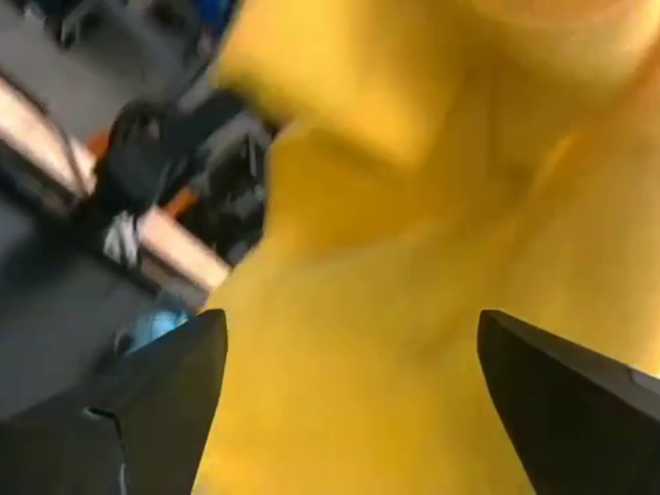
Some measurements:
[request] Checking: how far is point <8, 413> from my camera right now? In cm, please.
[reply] 42.6 cm
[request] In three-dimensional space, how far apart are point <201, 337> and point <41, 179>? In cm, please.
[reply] 63.7 cm
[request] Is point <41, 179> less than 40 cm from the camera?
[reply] no
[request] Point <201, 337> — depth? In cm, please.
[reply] 8.6 cm
